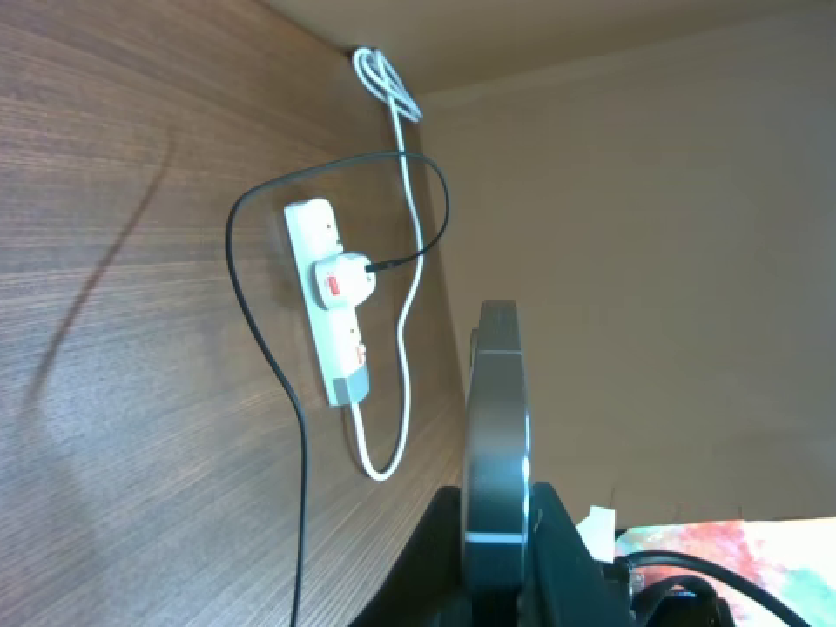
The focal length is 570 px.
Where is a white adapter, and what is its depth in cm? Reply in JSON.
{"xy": [337, 281], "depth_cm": 51.1}
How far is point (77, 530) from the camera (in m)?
0.298
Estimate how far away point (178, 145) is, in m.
0.405
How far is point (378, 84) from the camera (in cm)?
73.9
